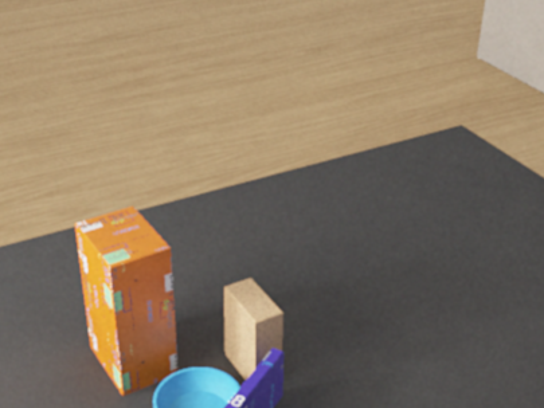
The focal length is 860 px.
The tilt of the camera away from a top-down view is 57 degrees.
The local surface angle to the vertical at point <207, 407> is 90 degrees.
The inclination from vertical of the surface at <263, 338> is 0 degrees.
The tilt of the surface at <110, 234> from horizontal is 0 degrees.
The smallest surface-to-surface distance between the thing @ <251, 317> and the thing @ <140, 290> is 40 millimeters.
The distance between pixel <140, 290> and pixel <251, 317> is 78 millimeters.
